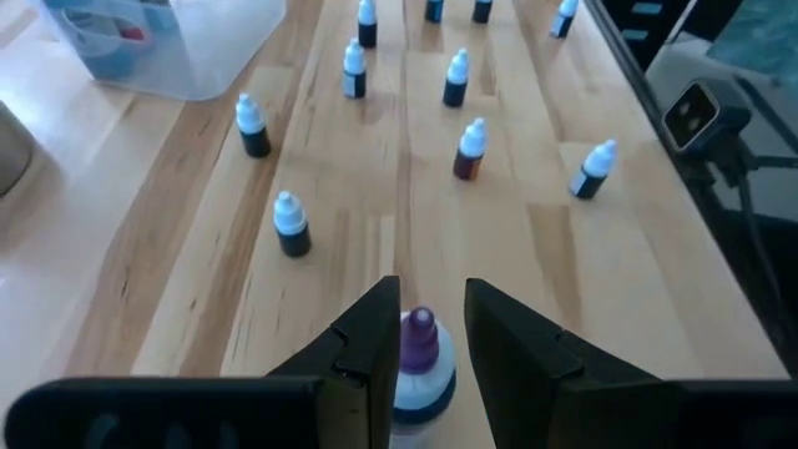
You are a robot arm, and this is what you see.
**Cropping steadily from the left border, which object starts losing pixels first: the bottle near column 596, row 166 or the white cap near column 289, row 212?
A. the white cap
B. the bottle**
A

**Taking the gripper as zero, is the white cap near column 289, row 212's sideways error toward the camera's right or left?
A. right
B. left**
B

